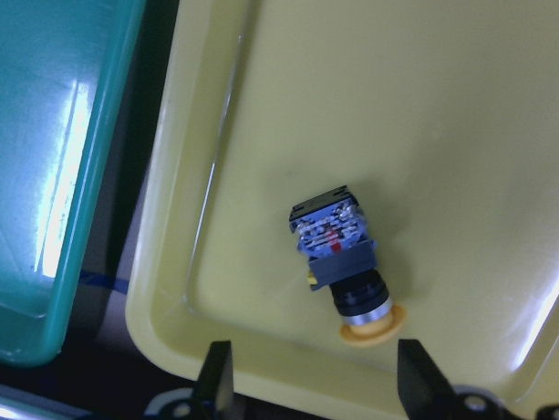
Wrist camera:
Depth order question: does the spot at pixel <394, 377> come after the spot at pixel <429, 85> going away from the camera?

Yes.

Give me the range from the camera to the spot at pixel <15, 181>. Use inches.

9.5 inches.

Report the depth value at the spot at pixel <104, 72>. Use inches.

7.8 inches.

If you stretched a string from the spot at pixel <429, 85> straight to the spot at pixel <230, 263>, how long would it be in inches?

5.6 inches.

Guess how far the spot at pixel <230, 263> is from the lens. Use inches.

9.6 inches.

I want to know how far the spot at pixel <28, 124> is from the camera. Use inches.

9.1 inches.

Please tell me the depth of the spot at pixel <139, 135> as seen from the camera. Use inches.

9.0 inches.

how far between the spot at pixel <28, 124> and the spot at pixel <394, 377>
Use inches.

10.0 inches.

